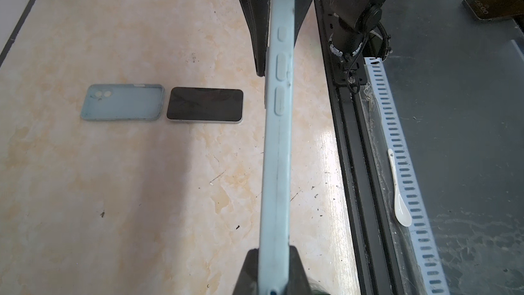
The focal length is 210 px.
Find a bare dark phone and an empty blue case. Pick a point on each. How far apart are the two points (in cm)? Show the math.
Bare dark phone: at (205, 104), depth ≈ 42.6 cm
Empty blue case: at (122, 103), depth ≈ 43.0 cm
Offset across the image ≈ 16.7 cm
Depth offset = 43.0 − 42.6 = 0.4 cm
Total distance = √(offset across the image² + depth offset²) = √(16.7² + 0.4²) = 16.7 cm
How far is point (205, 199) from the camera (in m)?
0.366
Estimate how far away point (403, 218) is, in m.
0.347
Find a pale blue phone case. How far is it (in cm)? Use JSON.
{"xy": [277, 155], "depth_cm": 7.7}
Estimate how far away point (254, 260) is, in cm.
8.2
